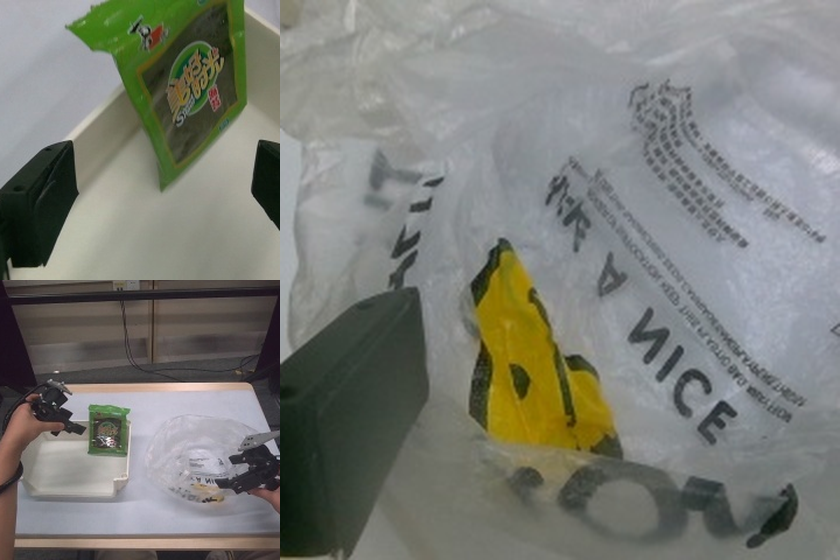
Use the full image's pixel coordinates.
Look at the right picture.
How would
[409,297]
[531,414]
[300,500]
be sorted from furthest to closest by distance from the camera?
[531,414] → [409,297] → [300,500]

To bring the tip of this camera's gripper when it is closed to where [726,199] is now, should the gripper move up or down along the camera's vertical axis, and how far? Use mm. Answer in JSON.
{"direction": "up", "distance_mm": 36}

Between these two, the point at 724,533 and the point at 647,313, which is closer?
the point at 724,533

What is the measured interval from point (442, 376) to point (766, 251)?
117 mm

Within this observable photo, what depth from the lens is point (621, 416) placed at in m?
0.161

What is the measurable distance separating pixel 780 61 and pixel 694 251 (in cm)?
9.4

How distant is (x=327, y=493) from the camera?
0.062 metres

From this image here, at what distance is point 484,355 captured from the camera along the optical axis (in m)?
0.150

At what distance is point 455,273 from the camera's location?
0.530ft

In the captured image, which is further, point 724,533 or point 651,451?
point 651,451

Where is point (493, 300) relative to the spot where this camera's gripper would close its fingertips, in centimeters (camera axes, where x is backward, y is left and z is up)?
(-4.6, 3.6, 0.0)

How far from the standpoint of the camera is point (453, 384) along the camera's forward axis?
5.74 inches

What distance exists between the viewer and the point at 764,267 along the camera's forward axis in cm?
17.3

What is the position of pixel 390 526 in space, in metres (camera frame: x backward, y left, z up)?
(-0.172, 0.056, -0.082)

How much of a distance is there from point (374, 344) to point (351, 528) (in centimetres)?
2.4

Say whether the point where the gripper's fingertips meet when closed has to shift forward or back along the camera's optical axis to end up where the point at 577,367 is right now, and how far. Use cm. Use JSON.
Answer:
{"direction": "forward", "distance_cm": 4.3}

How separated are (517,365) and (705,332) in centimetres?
6.4

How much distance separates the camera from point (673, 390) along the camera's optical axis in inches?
6.40

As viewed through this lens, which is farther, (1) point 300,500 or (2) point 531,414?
(2) point 531,414

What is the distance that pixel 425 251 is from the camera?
0.537 ft

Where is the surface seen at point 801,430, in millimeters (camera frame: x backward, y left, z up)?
(-149, -73, -46)

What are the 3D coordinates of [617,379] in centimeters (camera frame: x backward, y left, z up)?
(-16.7, -1.9, -3.3)

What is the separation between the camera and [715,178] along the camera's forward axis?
0.622 feet

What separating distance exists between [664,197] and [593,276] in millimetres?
41

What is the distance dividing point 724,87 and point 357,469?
0.192 meters

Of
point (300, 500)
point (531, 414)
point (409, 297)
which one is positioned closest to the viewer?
point (300, 500)

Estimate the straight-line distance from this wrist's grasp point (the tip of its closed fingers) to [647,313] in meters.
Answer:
0.063
